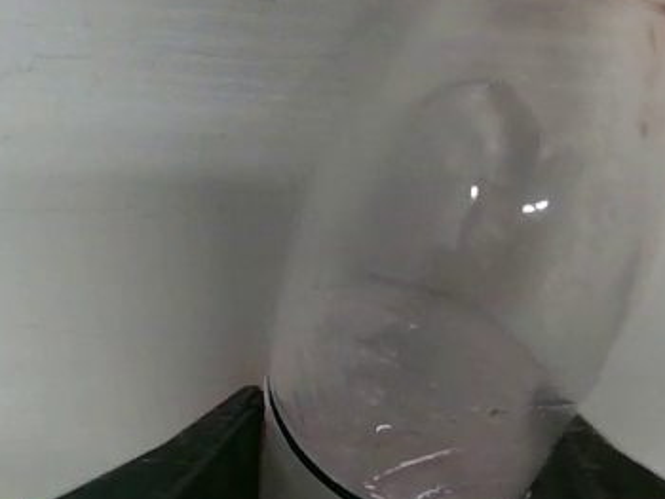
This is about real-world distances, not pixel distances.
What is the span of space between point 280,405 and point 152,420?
3.04 inches

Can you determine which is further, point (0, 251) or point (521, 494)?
point (0, 251)

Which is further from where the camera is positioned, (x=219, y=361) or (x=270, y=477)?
(x=219, y=361)

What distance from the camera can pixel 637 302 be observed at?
0.168 meters

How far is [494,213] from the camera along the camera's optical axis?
13.1 cm

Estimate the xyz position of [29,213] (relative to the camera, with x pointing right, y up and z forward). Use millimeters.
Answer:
(-62, 7, 163)

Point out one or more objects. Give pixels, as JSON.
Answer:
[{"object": "clear plastic bottle", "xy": [479, 240]}]

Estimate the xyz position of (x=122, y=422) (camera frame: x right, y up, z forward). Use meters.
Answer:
(-0.052, -0.044, 0.192)

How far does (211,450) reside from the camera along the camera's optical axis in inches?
4.29

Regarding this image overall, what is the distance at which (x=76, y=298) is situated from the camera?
0.568 feet

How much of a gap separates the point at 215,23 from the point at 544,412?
91mm

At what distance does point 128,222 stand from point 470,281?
74 millimetres

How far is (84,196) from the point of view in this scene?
0.526 ft

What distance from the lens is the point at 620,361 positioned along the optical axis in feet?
0.579

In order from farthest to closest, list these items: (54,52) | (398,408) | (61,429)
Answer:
1. (61,429)
2. (54,52)
3. (398,408)

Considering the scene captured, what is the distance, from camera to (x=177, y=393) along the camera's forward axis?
7.33 inches

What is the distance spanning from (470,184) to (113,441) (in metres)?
0.119

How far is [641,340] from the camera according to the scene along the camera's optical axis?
0.173 meters
